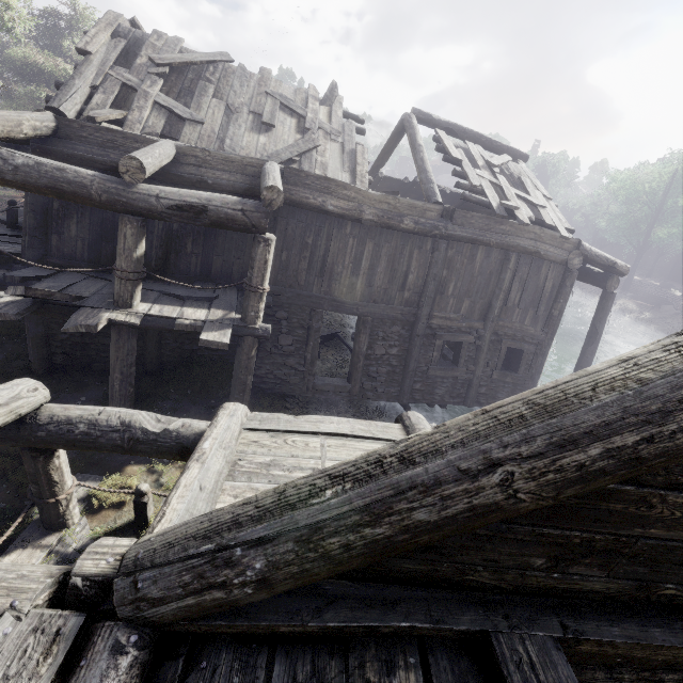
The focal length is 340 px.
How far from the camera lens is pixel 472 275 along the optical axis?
10.2m

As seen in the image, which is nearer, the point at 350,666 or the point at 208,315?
the point at 350,666

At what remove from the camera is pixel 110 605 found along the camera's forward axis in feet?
5.73

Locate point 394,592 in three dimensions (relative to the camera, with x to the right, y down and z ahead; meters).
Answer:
(0.31, 1.45, 1.97)

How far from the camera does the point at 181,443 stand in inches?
160

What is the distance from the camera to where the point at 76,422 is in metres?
3.95

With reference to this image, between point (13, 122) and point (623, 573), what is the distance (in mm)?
9496

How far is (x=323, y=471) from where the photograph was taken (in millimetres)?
1714

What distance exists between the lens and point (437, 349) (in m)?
10.8

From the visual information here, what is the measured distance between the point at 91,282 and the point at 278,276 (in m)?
4.05

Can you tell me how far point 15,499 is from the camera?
213 inches

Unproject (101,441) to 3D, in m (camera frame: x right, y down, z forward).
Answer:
(-2.80, 1.16, 3.98)

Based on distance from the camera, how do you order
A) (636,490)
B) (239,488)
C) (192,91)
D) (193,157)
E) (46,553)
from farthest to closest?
(192,91), (193,157), (46,553), (239,488), (636,490)

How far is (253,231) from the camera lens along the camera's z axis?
6.36 meters

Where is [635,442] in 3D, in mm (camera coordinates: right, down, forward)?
(1092, 375, 1269)

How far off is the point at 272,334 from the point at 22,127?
20.3ft

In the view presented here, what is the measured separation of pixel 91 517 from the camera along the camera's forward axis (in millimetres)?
5352

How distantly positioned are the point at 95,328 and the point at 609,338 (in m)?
30.4

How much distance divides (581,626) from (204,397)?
803 centimetres

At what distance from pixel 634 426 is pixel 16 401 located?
5.05 metres

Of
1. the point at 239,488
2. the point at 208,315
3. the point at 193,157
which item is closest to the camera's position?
the point at 239,488

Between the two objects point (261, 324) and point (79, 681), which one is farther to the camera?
point (261, 324)
